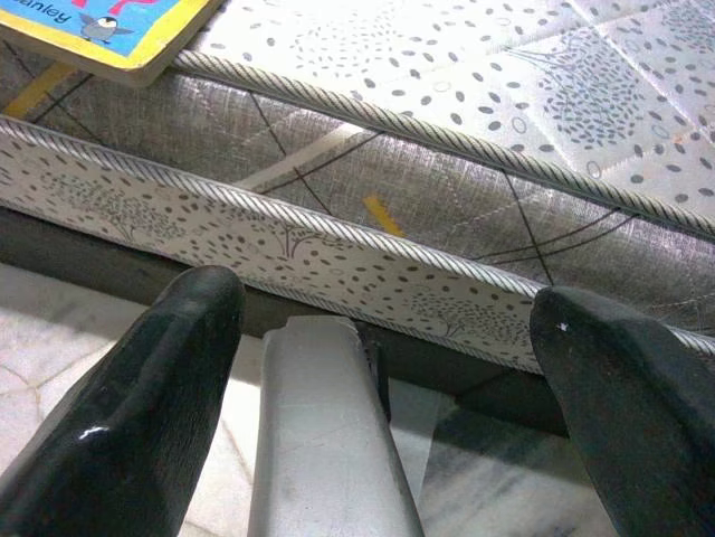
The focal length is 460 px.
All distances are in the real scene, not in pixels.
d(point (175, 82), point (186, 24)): 3.2 cm
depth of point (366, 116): 24.3 cm
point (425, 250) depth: 27.9 cm
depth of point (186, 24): 23.9 cm
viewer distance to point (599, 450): 7.5 cm
